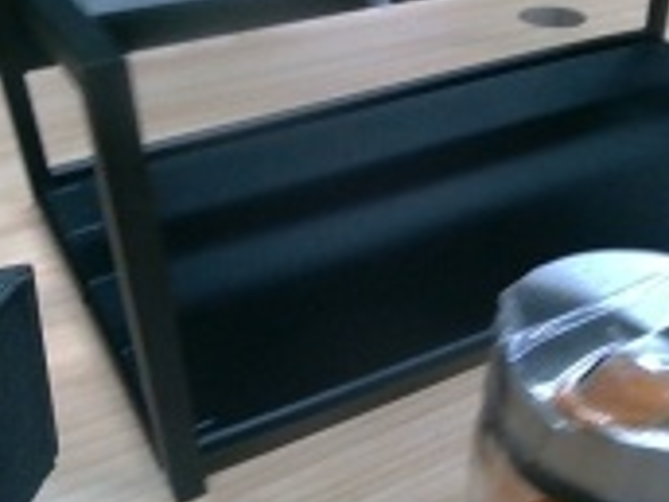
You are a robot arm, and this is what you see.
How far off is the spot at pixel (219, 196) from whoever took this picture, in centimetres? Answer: about 33.6 cm
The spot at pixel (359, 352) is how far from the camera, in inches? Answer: about 9.9 in
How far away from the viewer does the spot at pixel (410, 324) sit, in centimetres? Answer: about 26.3 cm
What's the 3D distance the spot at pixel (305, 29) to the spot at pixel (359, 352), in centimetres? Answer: about 31.8 cm
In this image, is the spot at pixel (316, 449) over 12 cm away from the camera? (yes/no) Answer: yes
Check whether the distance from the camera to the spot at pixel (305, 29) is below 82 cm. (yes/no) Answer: yes
